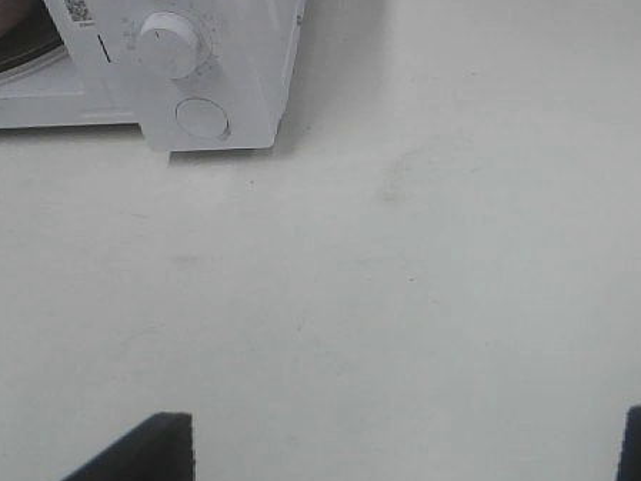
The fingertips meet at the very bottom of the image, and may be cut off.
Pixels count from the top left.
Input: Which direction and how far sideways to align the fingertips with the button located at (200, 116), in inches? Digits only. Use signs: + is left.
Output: 5.3
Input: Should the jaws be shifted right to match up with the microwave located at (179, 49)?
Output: no
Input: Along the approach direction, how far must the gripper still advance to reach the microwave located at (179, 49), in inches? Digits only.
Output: 14.3
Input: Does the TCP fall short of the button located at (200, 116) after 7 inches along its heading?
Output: yes
